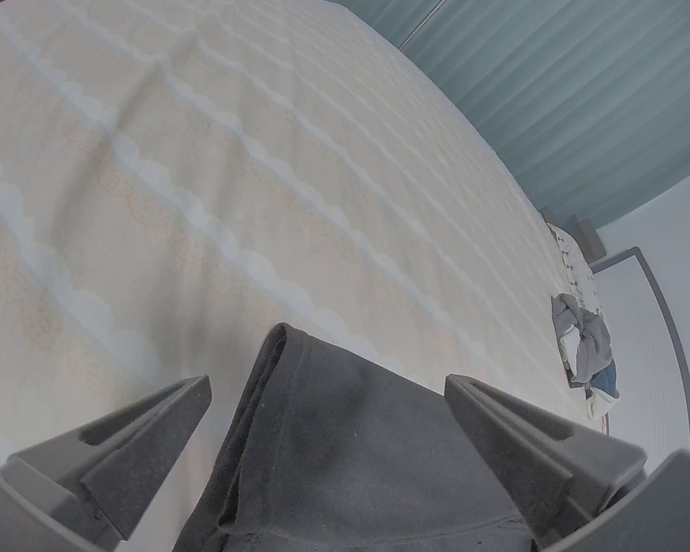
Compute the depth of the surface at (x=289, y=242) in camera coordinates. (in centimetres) Roughly 16.1 cm from the viewpoint.
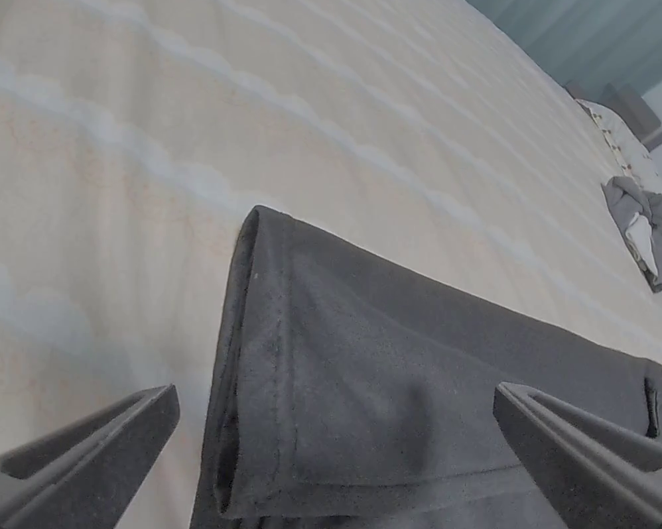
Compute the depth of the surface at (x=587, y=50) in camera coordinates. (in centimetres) Roughly 118.1 cm from the viewpoint.
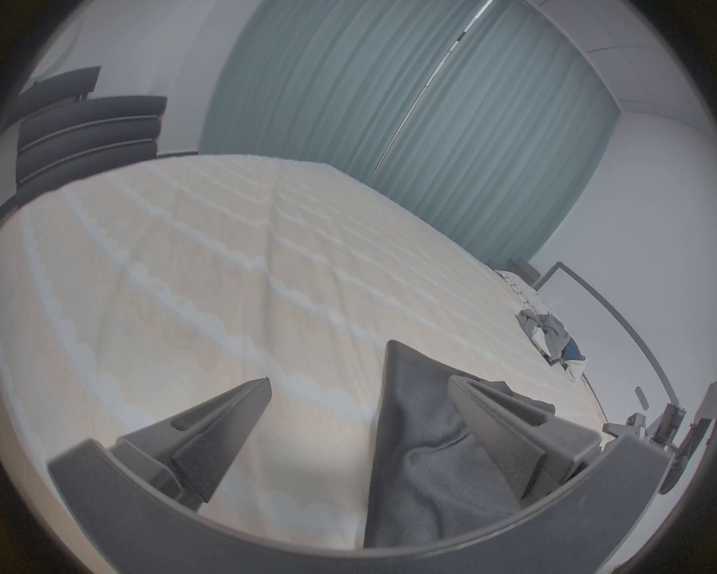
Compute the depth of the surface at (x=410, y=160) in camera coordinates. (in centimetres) Roughly 125.1 cm from the viewpoint.
